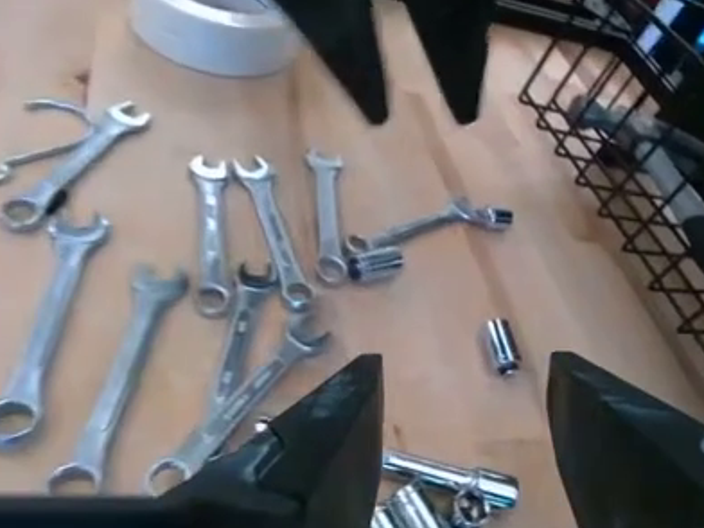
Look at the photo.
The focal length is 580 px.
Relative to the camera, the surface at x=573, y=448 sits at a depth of 0.090 m.
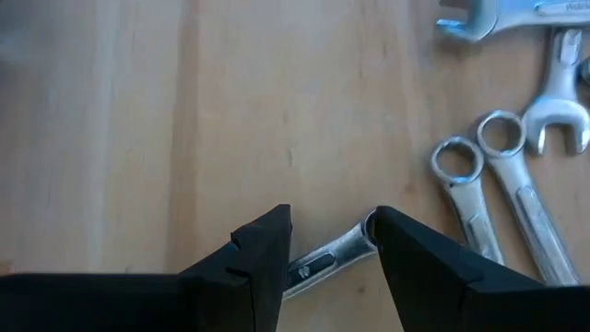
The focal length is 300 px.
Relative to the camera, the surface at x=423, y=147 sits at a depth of 0.112 m.
